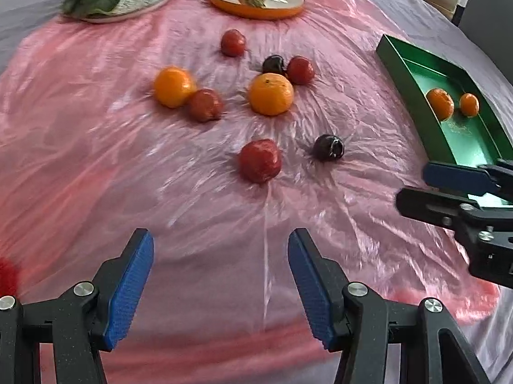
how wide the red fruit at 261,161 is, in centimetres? Roughly 3.4 cm.
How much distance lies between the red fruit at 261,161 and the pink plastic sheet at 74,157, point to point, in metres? Roughly 0.157 m.
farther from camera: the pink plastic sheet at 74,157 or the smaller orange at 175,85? The smaller orange.
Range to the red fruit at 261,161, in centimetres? Roughly 21.6 cm.
